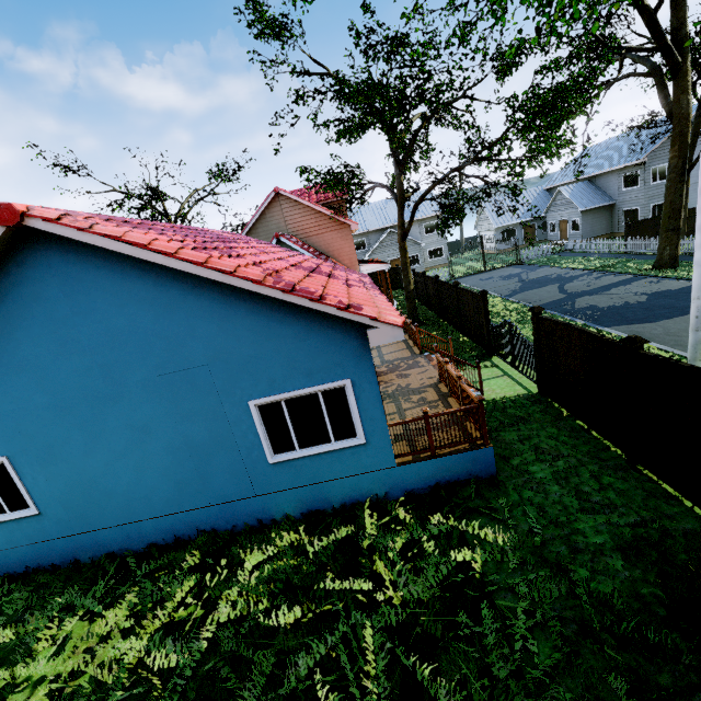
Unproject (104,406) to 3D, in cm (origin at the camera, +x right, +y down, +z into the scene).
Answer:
(-471, 108, 671)

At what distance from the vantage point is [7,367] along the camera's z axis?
6.45 meters

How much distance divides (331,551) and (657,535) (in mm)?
5361

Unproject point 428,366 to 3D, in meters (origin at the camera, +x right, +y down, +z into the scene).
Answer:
(2.66, 0.54, 11.92)

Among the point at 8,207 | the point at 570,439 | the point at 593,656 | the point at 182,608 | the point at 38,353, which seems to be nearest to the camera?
the point at 593,656

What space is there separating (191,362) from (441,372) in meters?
6.62

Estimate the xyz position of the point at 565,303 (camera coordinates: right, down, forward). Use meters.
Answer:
(11.32, -2.45, 18.44)

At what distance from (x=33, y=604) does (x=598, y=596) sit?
10.00m

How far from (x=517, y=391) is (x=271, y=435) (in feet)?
24.9

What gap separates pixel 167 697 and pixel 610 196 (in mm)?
44906

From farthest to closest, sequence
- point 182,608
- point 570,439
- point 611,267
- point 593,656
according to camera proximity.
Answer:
1. point 611,267
2. point 570,439
3. point 182,608
4. point 593,656

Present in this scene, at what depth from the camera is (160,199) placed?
32.6 m

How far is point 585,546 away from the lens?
5512mm

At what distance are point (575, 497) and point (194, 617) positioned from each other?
23.2ft

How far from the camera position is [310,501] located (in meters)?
7.43

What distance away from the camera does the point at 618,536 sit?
18.1 feet

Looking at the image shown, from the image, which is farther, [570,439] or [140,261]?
[570,439]

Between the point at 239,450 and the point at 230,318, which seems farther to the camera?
the point at 239,450

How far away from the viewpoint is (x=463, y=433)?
23.4 ft

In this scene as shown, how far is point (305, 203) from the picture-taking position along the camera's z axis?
2211 cm

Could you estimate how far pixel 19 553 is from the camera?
765cm

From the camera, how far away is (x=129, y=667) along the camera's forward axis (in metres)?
5.50

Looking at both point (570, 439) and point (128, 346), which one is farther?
point (570, 439)
